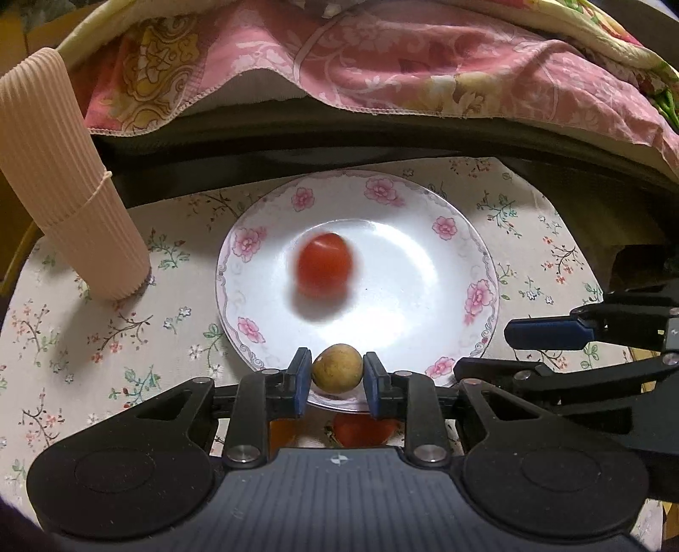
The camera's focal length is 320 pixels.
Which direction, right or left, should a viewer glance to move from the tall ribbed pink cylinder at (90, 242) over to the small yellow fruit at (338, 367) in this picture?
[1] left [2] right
2

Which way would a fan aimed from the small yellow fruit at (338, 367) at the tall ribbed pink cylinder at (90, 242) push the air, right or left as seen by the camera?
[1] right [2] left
2

